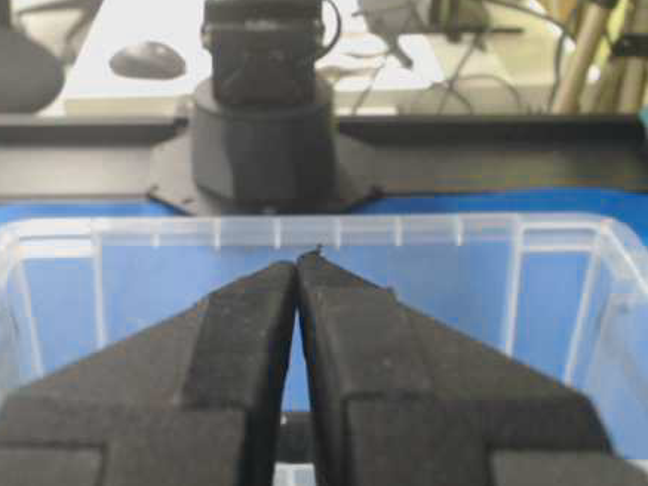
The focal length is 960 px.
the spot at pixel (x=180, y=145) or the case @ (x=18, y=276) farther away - The spot at pixel (x=180, y=145)
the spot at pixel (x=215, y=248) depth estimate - 47 centimeters
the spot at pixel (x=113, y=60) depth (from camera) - 125 centimeters
